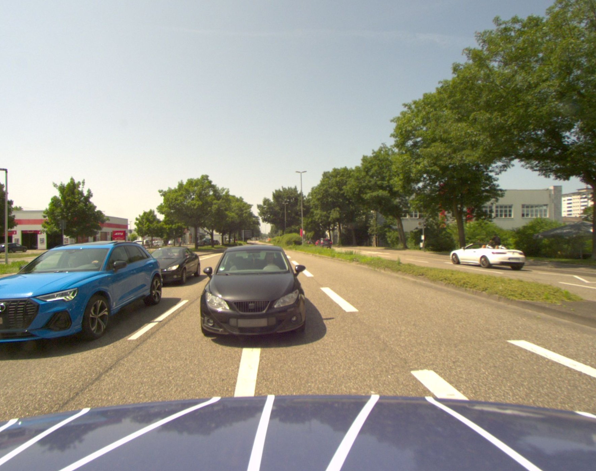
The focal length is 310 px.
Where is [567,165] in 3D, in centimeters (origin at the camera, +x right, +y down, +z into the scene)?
(1459, -380, 1841)

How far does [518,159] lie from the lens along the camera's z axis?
2041 centimetres

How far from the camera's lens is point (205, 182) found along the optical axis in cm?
4280

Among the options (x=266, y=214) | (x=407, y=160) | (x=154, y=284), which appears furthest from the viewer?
(x=266, y=214)

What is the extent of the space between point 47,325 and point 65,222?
106 feet

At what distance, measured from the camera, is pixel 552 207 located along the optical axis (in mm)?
75647

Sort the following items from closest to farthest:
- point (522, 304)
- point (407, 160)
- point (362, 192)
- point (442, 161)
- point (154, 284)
point (522, 304), point (154, 284), point (442, 161), point (407, 160), point (362, 192)

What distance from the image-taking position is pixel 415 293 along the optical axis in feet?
29.7

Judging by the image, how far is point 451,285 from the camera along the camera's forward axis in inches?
353

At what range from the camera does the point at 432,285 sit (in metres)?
9.94

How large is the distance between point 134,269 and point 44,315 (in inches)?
102

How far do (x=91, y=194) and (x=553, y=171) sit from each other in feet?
138

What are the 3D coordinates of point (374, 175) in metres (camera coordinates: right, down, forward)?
(9.52, -7.64, 40.80)

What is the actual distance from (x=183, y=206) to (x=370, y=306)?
132 ft

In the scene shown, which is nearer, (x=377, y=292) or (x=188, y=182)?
(x=377, y=292)

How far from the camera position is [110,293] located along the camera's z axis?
518 cm

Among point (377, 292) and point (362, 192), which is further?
point (362, 192)

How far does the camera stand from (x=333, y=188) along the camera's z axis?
5980 centimetres

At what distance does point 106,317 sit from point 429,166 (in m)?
25.4

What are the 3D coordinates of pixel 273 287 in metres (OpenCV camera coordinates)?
(-0.43, 0.86, 4.98)

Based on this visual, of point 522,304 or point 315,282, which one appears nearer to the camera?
point 522,304

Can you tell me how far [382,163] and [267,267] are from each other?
3778cm

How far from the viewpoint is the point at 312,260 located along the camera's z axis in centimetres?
2202
